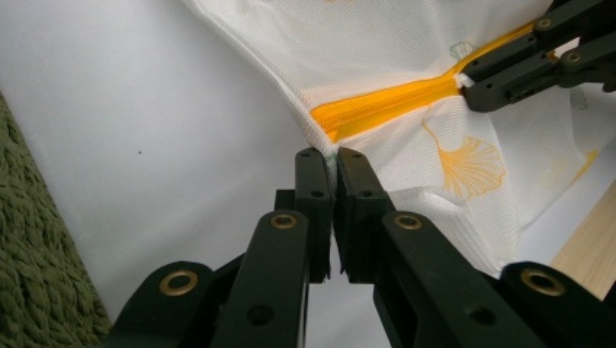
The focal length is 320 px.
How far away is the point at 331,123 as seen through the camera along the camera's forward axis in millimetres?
167

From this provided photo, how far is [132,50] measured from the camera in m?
0.17

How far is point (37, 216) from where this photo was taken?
0.10 metres

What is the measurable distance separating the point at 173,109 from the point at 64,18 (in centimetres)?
7.9

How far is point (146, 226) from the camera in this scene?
0.453 feet

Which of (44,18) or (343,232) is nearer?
(343,232)

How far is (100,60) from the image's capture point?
16.3 cm

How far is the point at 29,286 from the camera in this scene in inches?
3.03

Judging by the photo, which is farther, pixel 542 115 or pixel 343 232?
pixel 542 115

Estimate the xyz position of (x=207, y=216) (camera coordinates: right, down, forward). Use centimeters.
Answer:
(-4.7, 2.0, 14.6)

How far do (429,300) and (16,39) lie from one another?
21.5cm

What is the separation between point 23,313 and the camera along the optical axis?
0.07 meters

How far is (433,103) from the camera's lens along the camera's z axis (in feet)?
0.66

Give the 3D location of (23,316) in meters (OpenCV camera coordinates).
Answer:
(-0.063, 0.032, 0.070)

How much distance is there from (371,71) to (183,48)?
0.11 metres

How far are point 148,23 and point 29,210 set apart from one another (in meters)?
0.13

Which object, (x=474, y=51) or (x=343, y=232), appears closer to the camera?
(x=343, y=232)

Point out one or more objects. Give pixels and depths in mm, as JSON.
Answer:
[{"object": "orange zipper", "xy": [378, 105], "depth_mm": 186}]
